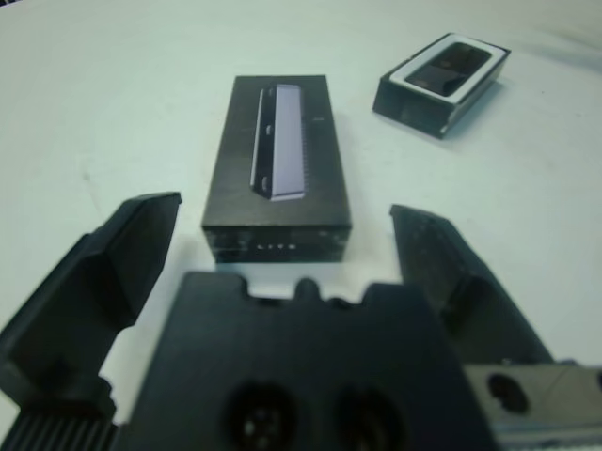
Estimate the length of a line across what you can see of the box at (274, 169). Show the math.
Physical span ≈ 5.2 cm
Edge pixels: (214, 169), (341, 169)
Span in pixels = 341 - 214 = 127 px
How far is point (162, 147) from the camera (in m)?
0.163
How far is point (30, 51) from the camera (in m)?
0.259
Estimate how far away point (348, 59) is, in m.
0.229
